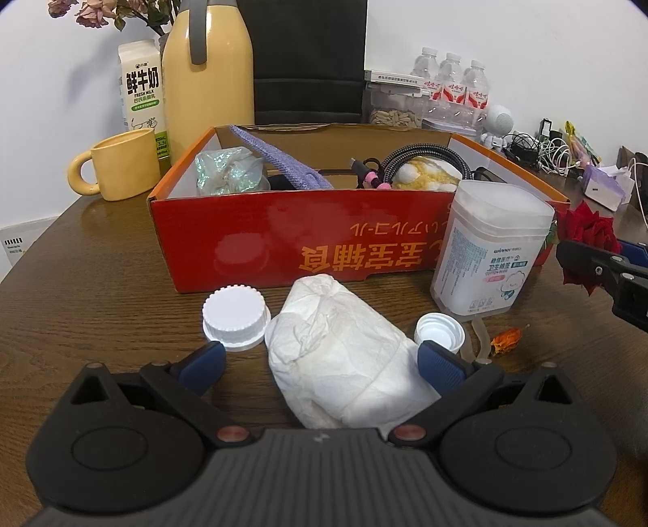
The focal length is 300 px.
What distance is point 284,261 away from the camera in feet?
0.61

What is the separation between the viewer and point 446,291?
0.18 metres

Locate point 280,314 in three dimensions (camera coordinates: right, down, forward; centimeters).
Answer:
(-2.1, 2.3, 15.5)

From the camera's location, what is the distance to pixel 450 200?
17.3cm

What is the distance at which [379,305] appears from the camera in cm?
19.2

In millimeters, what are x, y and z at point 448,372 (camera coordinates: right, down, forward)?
(49, 40, 107)

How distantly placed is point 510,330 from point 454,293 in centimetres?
4.6

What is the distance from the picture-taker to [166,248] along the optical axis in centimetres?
16.7

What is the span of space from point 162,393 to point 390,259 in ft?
0.53

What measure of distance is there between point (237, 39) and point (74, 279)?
0.36 metres

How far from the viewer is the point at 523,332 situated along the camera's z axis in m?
0.17

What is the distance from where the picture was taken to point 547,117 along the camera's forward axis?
1.958 feet

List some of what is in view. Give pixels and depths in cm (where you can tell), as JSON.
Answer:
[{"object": "box", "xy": [283, 243], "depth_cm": 17.7}, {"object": "yellow mug", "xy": [118, 166], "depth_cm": 29.7}, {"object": "crumpled white tissue wad", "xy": [340, 357], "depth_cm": 13.6}, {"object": "orange dried petal", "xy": [506, 340], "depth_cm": 15.5}, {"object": "clear cotton swab container", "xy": [490, 251]}]

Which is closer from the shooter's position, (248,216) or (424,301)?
(248,216)

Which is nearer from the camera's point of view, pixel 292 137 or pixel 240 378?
pixel 240 378

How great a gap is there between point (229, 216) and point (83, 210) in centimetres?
30.9

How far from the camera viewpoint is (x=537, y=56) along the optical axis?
1.608 ft

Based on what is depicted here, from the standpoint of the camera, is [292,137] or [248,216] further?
[292,137]
